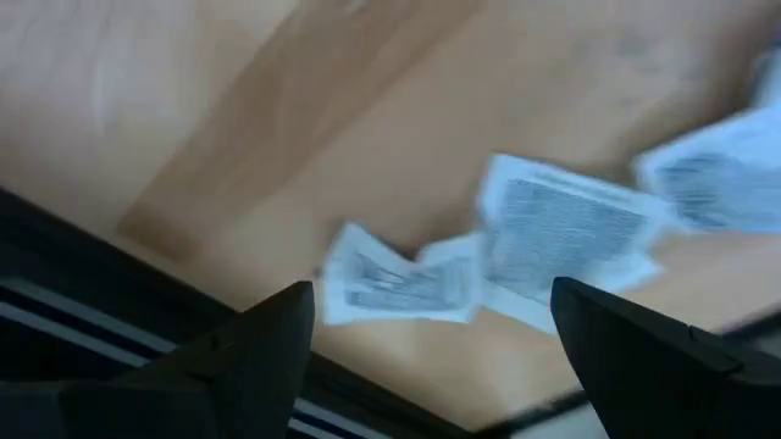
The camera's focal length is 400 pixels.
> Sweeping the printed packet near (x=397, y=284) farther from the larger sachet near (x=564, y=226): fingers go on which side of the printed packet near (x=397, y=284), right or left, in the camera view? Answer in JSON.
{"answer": "right"}
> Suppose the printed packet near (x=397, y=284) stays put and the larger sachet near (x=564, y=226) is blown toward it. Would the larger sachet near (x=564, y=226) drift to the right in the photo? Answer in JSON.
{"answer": "no"}
